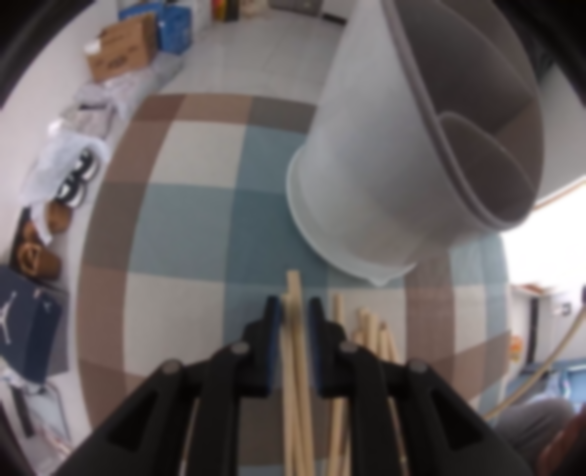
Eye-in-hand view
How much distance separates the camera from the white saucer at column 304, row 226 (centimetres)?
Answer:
Around 12.9 cm.
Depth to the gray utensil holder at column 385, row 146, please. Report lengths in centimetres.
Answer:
Around 5.5 cm.
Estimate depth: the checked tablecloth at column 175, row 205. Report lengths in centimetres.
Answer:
Around 13.1 cm.
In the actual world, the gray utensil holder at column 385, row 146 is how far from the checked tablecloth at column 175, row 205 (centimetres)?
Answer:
Around 12.8 cm.
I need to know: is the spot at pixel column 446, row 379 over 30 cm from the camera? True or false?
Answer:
False.
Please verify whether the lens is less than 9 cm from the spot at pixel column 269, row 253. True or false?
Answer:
False.
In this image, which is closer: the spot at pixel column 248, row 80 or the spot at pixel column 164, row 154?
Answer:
The spot at pixel column 164, row 154.
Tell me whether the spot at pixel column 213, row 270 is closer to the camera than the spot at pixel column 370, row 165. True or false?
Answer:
False.
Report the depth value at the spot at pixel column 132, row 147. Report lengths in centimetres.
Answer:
Around 13.3 cm.
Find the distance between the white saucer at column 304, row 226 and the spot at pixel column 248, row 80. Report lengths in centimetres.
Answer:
Around 94.7 cm.
